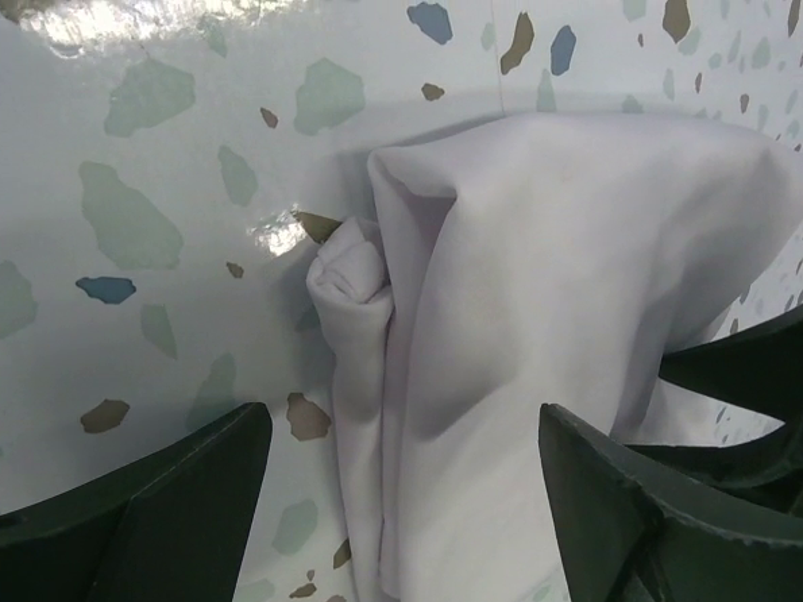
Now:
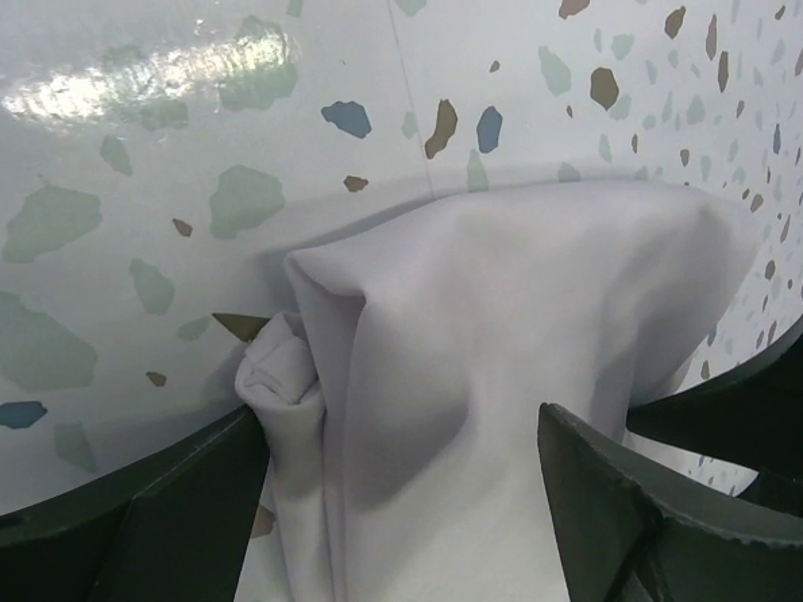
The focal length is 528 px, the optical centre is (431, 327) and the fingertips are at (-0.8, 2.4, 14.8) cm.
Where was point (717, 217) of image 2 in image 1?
[776, 164]
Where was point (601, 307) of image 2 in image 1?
[654, 244]
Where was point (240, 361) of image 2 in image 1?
[313, 260]
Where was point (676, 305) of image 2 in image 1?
[723, 251]
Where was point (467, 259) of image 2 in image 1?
[537, 177]
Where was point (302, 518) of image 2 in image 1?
[359, 427]
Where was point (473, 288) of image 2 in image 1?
[539, 206]
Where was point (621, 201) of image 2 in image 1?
[684, 138]
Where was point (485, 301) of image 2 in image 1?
[548, 222]
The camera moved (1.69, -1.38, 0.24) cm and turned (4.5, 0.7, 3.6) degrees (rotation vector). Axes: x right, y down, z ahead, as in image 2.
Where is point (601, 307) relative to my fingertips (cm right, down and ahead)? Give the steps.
Same point in image 1: (654, 244)
Lens distortion: small
With the camera's turn undone = (654, 244) rotated by (-4.5, -0.7, -3.6) degrees = (640, 273)
Disparity in x = 640 − 601 = 39 px
Pixels from centre = 640 − 431 = 209 px
Depth = (focal length × move right − pixels from centre × move ahead) ÷ disparity = (528 × 1.69 − 209 × 0.24) ÷ 39 = (892.32 − 50.16) ÷ 39 = 842.16 ÷ 39 = 21.6 cm
Right of the camera = (x − centre x) × depth ÷ focal length = (601 − 431) × 21.6 ÷ 528 = 7.0 cm
Down from the camera = (y − centre y) × depth ÷ focal length = (307 − 327) × 21.6 ÷ 528 = -0.8 cm
From the fingertips = (right, down, depth) − fingertips = (7.0, -0.8, 21.6) − (-0.8, 2.4, 14.8) = (7.8, -3.2, 6.8) cm
Would the fingertips close on that exact spot? no
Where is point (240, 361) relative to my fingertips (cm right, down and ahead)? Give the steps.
Same point in image 1: (313, 260)
Lens distortion: small
With the camera's turn undone = (313, 260) rotated by (-4.5, -0.7, -3.6) degrees = (304, 309)
Disparity in x = 304 − 240 = 64 px
Pixels from centre = 304 − 431 = -127 px
Depth = (focal length × move right − pixels from centre × move ahead) ÷ disparity = (528 × 1.69 − (-127) × 0.24) ÷ 64 = (892.32 − (-30.48)) ÷ 64 = 922.8 ÷ 64 = 14.4 cm
Right of the camera = (x − centre x) × depth ÷ focal length = (240 − 431) × 14.4 ÷ 528 = -5.2 cm
Down from the camera = (y − centre y) × depth ÷ focal length = (361 − 327) × 14.4 ÷ 528 = 0.9 cm
From the fingertips = (right, down, depth) − fingertips = (-5.2, 0.9, 14.4) − (-0.8, 2.4, 14.8) = (-4.4, -1.5, -0.4) cm
Would the fingertips close on that exact spot? maybe
